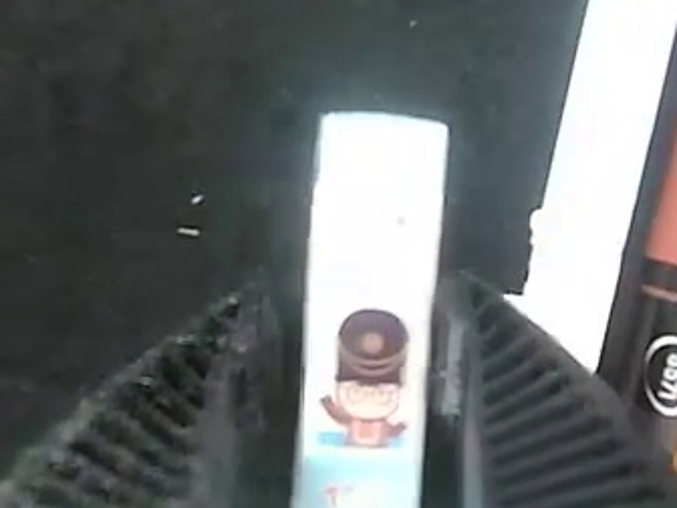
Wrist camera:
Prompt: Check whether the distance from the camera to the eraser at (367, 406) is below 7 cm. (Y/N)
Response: N.

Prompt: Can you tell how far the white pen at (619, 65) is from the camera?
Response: 12.6 cm.

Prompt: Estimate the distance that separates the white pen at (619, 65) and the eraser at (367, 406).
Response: 5.8 cm.

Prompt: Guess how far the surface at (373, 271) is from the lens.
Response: 11.7 cm.

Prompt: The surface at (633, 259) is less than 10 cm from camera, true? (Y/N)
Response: N.

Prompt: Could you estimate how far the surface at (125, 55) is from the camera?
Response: 12.7 cm.

